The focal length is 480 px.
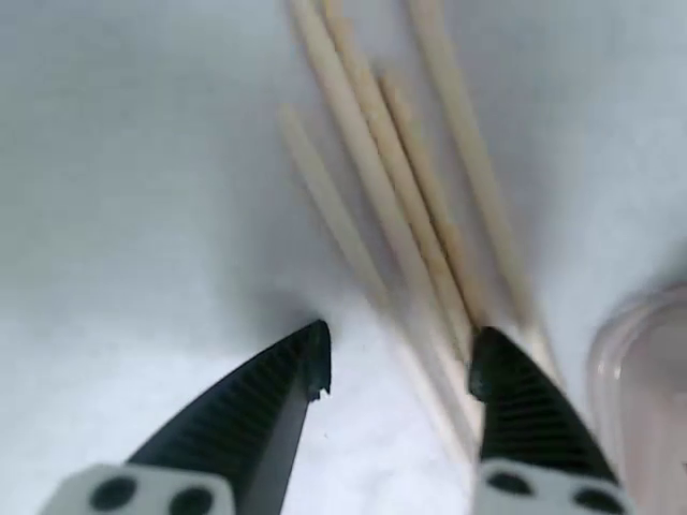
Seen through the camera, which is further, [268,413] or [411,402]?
[411,402]

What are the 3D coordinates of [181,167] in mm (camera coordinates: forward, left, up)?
(106, 38, 20)

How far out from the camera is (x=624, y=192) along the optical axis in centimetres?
11.9

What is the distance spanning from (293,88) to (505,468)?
8.3 centimetres

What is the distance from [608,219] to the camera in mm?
121

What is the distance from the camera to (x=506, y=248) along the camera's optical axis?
0.390ft

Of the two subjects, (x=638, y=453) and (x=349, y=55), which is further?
(x=638, y=453)

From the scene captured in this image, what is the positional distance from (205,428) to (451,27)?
9.4cm

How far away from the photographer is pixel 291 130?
0.106m

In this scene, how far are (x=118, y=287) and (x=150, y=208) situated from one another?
2.1 cm

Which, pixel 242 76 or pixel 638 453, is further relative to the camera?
pixel 638 453

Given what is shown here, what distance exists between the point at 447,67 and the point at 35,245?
0.323ft

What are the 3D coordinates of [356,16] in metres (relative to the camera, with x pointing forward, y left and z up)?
(0.100, 0.000, 0.050)

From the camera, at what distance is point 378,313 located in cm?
12.3

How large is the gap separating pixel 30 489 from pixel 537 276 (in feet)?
0.482

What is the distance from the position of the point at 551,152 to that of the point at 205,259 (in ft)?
0.278

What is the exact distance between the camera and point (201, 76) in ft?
0.330

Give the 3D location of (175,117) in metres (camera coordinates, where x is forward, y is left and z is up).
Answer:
(0.103, 0.038, 0.030)

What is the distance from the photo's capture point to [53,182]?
0.342ft

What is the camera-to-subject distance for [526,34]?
0.104 metres

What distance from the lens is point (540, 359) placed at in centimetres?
13.2
